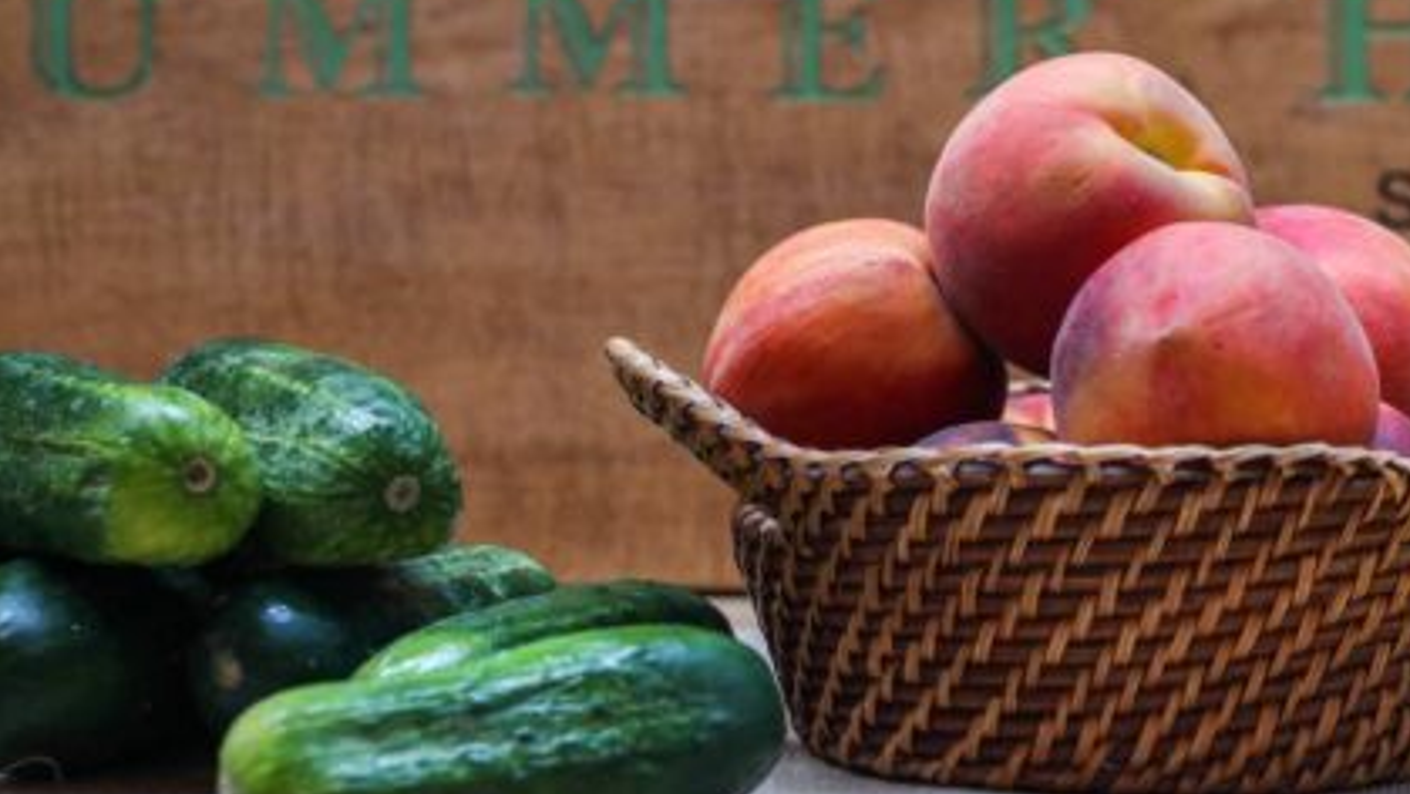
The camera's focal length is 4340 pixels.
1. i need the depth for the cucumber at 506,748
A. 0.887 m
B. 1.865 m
A. 0.887 m
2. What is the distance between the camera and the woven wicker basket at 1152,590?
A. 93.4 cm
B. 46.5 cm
A. 93.4 cm
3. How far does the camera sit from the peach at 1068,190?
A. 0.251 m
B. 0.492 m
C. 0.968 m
C. 0.968 m
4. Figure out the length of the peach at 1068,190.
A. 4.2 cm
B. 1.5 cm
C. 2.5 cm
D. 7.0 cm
D. 7.0 cm
